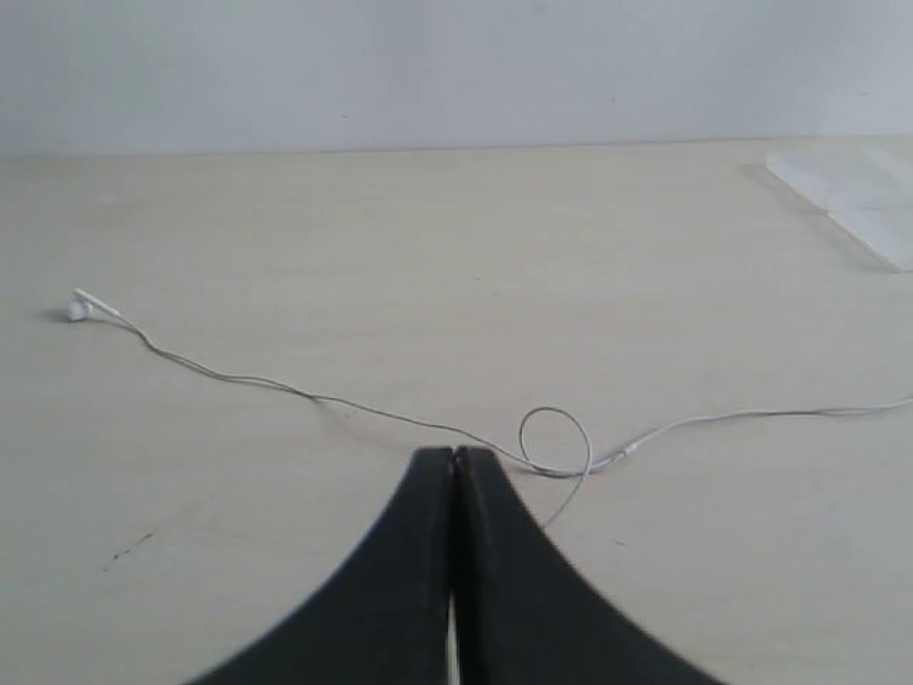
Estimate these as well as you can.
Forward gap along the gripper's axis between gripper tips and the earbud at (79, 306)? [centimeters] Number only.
32.7
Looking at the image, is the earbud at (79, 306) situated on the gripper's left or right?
left
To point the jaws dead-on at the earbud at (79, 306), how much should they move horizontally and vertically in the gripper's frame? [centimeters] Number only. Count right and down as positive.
-24.3, 8.6
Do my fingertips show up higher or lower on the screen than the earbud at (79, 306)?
lower
